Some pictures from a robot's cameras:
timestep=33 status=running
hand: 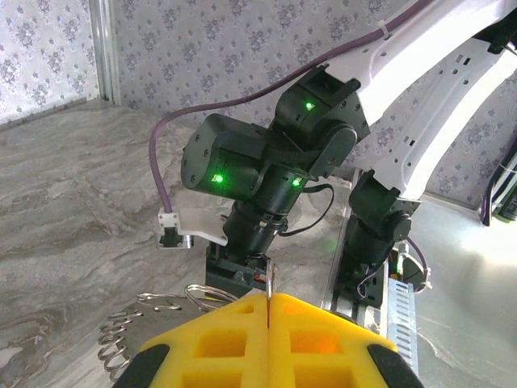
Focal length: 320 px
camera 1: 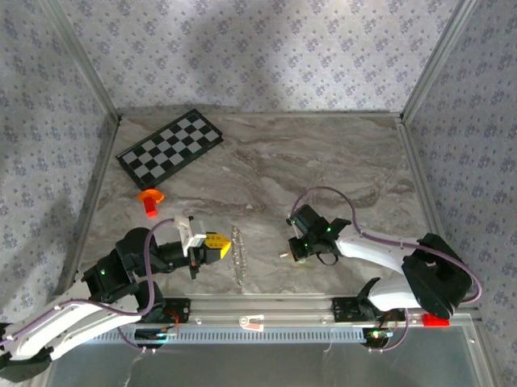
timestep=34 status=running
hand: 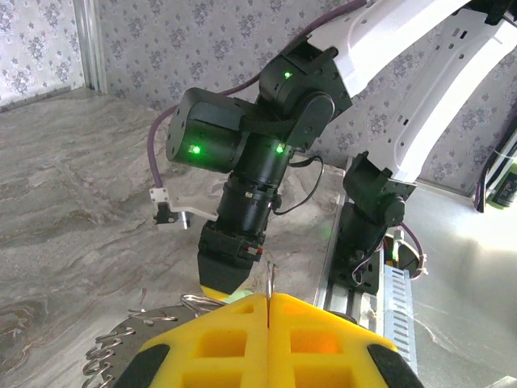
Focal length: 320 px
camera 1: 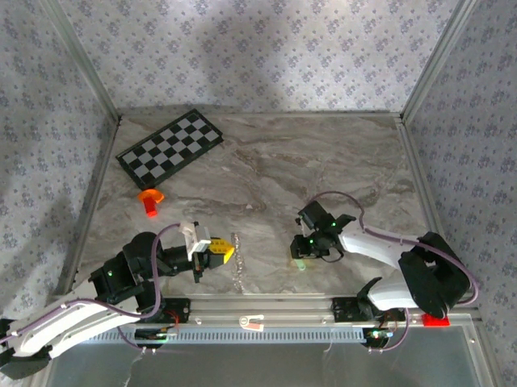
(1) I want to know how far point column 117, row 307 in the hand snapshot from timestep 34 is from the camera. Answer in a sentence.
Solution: The camera sees point column 117, row 307 in the hand snapshot from timestep 34 at a depth of 354 millimetres.
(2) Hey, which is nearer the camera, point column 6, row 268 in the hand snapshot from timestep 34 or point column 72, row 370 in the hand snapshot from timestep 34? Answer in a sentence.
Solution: Weighing point column 6, row 268 in the hand snapshot from timestep 34 against point column 72, row 370 in the hand snapshot from timestep 34 for camera distance, the nearer is point column 72, row 370 in the hand snapshot from timestep 34.
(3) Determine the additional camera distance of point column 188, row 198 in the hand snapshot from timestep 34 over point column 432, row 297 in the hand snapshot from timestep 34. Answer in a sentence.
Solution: Along the depth axis, point column 188, row 198 in the hand snapshot from timestep 34 lies beyond point column 432, row 297 in the hand snapshot from timestep 34 by 80 millimetres.
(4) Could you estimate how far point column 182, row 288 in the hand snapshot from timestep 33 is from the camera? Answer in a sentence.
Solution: Seen from the camera, point column 182, row 288 in the hand snapshot from timestep 33 lies at a depth of 418 millimetres.
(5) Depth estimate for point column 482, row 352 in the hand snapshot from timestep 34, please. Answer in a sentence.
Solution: Looking through the camera, point column 482, row 352 in the hand snapshot from timestep 34 is about 392 millimetres away.
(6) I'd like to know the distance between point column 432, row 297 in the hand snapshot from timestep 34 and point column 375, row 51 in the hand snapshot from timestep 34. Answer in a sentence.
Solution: Taking depth into account, point column 432, row 297 in the hand snapshot from timestep 34 and point column 375, row 51 in the hand snapshot from timestep 34 are 355 millimetres apart.
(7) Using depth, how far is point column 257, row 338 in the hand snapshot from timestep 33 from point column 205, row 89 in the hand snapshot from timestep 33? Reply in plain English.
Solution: Straight-line distance, point column 257, row 338 in the hand snapshot from timestep 33 to point column 205, row 89 in the hand snapshot from timestep 33: 837 millimetres.
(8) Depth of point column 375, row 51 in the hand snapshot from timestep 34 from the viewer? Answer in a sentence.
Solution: The distance from the camera to point column 375, row 51 in the hand snapshot from timestep 34 is 282 millimetres.
